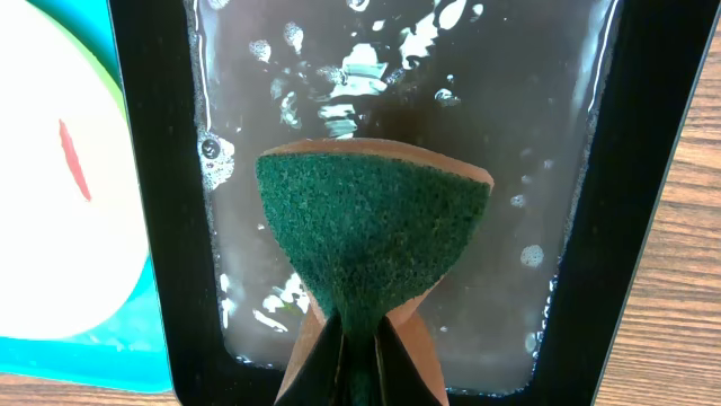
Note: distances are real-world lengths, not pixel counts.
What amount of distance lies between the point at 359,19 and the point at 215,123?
0.263 ft

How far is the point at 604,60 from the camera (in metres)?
0.14

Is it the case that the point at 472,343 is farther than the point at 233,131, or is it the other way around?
the point at 472,343

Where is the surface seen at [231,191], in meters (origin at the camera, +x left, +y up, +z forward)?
(0.062, 0.005, 0.181)

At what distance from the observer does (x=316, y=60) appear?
0.16 meters

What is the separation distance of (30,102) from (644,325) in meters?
0.32

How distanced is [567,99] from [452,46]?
5.2 centimetres

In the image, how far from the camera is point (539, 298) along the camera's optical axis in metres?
0.18

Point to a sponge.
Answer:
[371,226]

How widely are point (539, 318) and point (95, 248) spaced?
23.7 centimetres

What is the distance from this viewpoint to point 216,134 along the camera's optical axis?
0.17 m

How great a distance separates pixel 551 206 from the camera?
165 mm

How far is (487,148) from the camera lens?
0.16 metres

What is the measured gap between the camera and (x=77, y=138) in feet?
0.58

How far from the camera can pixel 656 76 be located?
0.12 metres

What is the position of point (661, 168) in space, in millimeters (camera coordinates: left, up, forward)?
(-102, 11, 121)

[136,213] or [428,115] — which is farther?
[136,213]

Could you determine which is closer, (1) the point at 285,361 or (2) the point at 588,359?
(2) the point at 588,359
